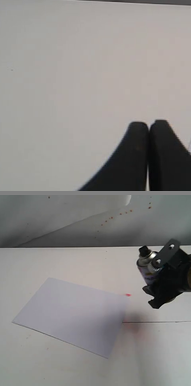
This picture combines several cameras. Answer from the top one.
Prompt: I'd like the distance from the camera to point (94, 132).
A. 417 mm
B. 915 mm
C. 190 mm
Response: A

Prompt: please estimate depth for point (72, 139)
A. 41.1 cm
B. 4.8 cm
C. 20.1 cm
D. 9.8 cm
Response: A

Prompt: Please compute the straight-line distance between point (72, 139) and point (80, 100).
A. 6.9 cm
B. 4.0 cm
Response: A

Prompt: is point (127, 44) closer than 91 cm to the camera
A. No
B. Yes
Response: B

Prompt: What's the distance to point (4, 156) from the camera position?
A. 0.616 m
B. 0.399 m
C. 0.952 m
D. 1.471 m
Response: B

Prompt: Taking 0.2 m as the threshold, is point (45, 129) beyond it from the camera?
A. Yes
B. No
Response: A

